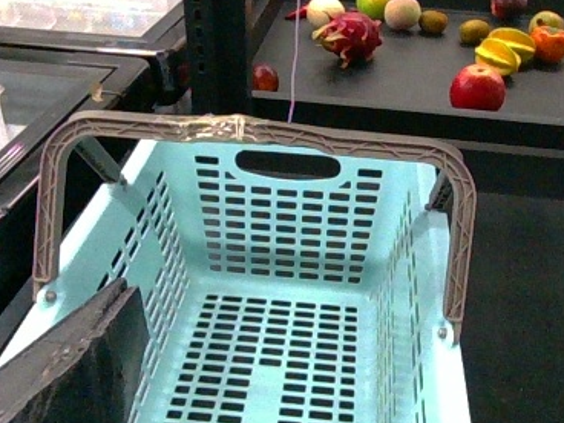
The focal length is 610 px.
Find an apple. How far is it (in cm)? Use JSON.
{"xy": [477, 88], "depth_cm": 107.6}
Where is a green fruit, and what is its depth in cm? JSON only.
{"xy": [474, 31], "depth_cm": 139.6}
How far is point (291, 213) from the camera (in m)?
0.656
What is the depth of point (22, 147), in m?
0.647
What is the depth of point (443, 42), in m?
1.402
